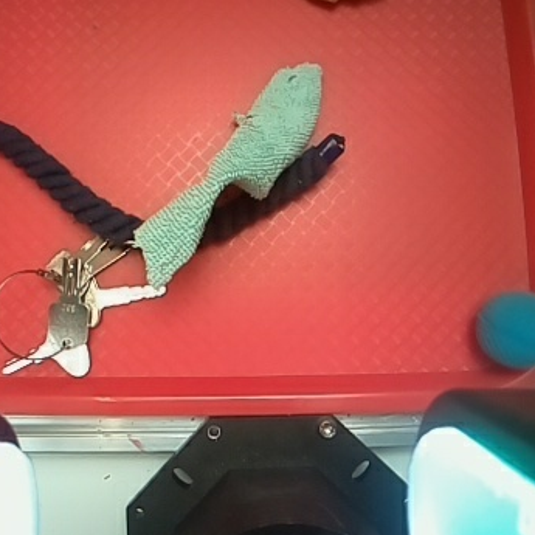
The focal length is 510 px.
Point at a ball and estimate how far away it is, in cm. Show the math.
Pixel: (518, 329)
Edge pixels: (519, 292), (519, 369)
Size in the image = 369 - 292 = 77 px
Actual size ≈ 4.1 cm
Depth = focal length * actual size / size in the image = 510 * 4.1 / 77 = 27.2 cm
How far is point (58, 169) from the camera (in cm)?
29.0
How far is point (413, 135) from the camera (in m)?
0.298
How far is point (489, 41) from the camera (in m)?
0.305
